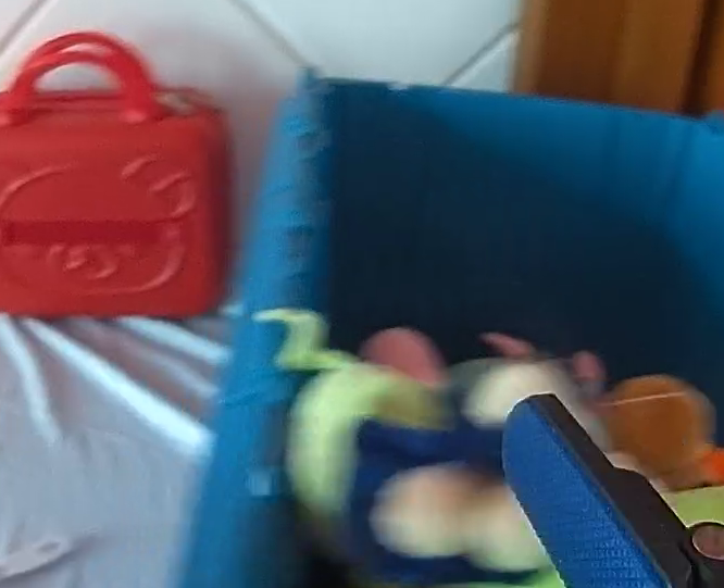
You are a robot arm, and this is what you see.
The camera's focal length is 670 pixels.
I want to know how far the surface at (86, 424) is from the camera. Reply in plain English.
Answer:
That's 56.2 centimetres.
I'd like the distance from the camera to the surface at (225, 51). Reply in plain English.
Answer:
Depth: 69.7 centimetres.
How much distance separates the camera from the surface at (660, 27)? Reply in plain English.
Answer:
Roughly 66.3 centimetres from the viewpoint.
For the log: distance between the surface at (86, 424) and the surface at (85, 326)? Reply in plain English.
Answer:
roughly 13.3 centimetres
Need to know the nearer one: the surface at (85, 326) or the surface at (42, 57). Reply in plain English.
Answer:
It's the surface at (42, 57).
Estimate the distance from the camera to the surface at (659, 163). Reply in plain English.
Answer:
About 57.8 centimetres from the camera.
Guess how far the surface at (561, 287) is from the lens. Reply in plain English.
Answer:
Roughly 63.8 centimetres from the viewpoint.
